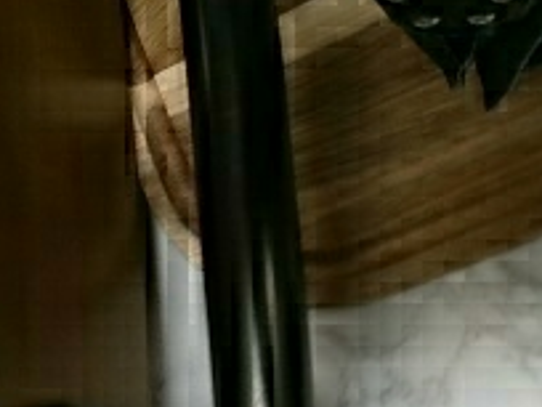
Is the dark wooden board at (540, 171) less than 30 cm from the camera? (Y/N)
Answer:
Y
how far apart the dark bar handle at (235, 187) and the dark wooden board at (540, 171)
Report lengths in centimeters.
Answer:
9.8 cm
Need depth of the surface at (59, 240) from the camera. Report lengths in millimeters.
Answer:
201 mm
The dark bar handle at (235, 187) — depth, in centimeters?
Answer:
17.3 cm
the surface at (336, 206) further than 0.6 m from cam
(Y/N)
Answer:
N
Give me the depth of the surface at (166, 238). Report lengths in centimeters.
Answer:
25.8 cm
